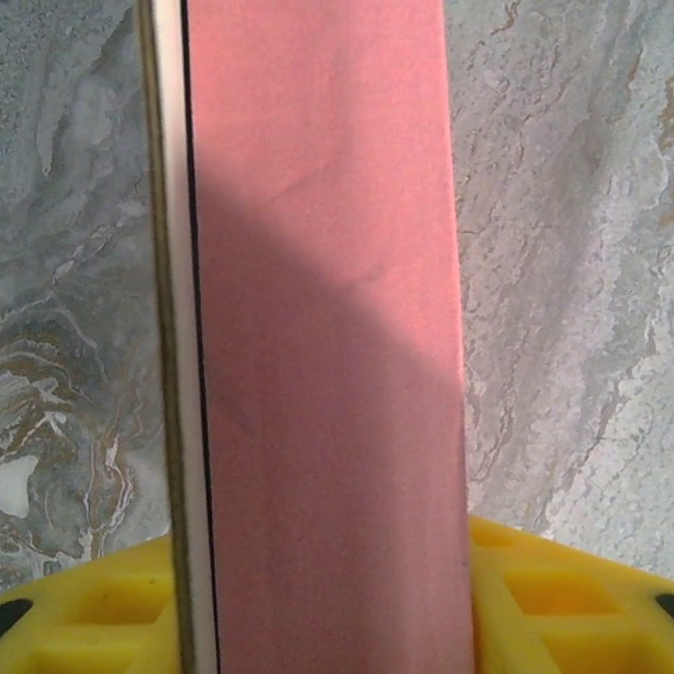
Along the camera's viewing axis, the box seen at column 322, row 280 is 0.059 m out.
Seen from the wrist camera, the box seen at column 322, row 280 is offset from the fingertips by 0.002 m to the left.
Per the wrist feed, pointing the jaws at the box seen at column 322, row 280 needs a move up.
